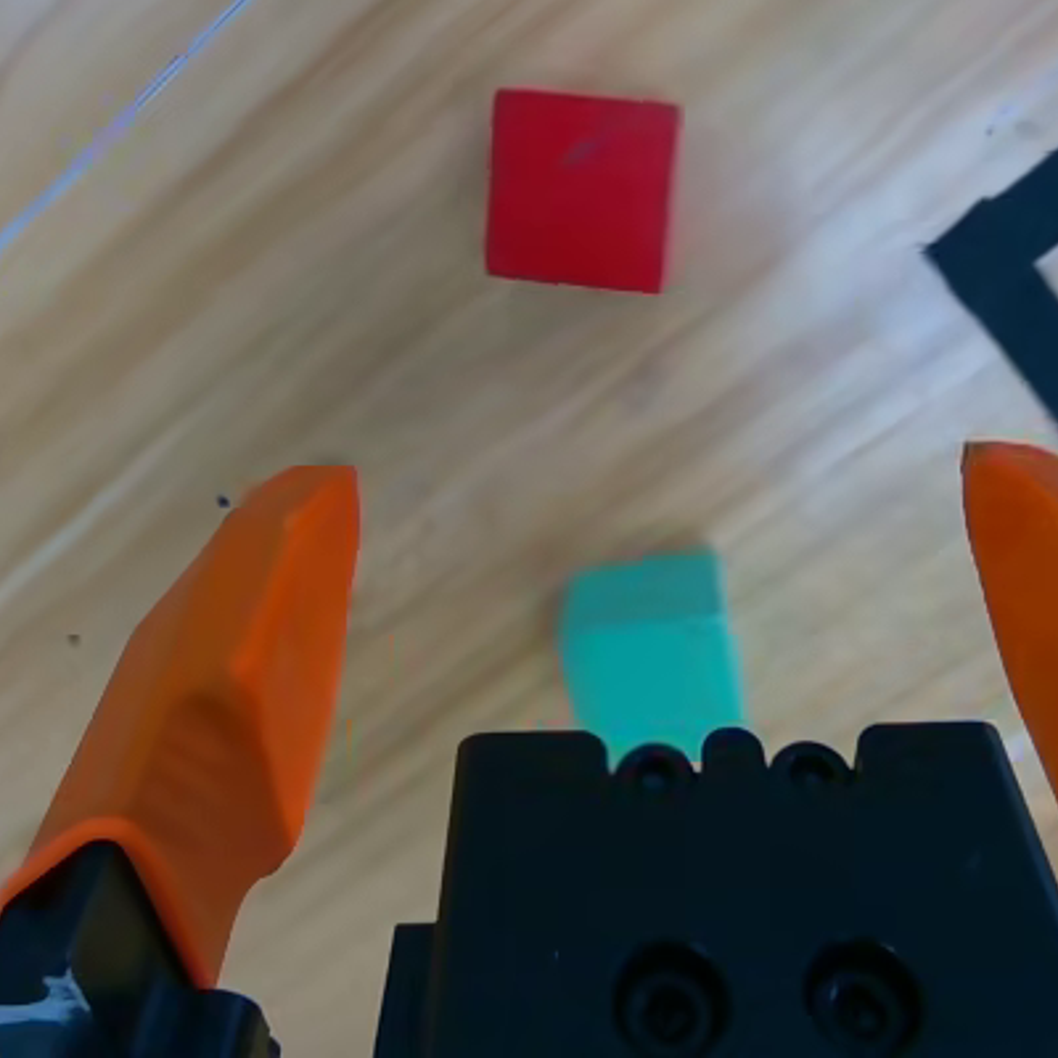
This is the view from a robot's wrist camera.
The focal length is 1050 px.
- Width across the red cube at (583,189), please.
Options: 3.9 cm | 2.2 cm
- 3.9 cm
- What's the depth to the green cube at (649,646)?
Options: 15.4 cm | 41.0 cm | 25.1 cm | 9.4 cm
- 25.1 cm
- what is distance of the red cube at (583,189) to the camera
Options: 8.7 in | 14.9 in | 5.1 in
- 8.7 in
